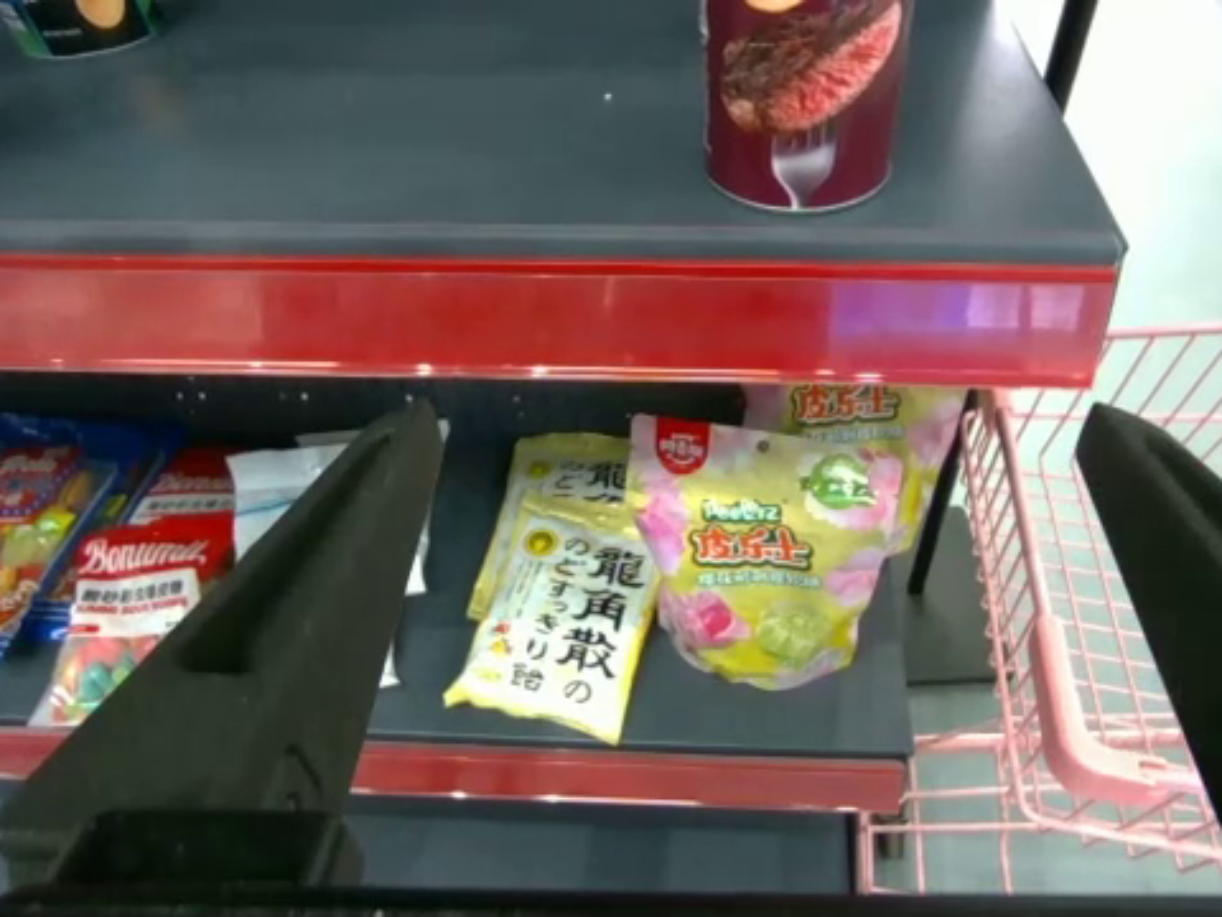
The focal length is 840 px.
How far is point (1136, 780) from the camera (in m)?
0.360
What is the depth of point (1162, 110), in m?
2.270
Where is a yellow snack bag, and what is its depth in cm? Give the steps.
Pixel: (556, 648)
Edges: (532, 717), (586, 502)
Size in pixels = √((586 − 532)² + (717 − 502)²) = 222 px
True size ≈ 17.8 cm
Depth = focal length × true size / size in pixels = 840 × 17.8 / 222 = 67.4 cm
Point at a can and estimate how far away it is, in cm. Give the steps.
Pixel: (805, 54)
Edges: (709, 105), (897, 105)
Size in pixels = 897 − 709 = 188 px
True size ≈ 5.9 cm
Depth = focal length × true size / size in pixels = 840 × 5.9 / 188 = 26.4 cm
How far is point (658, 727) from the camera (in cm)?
59.9
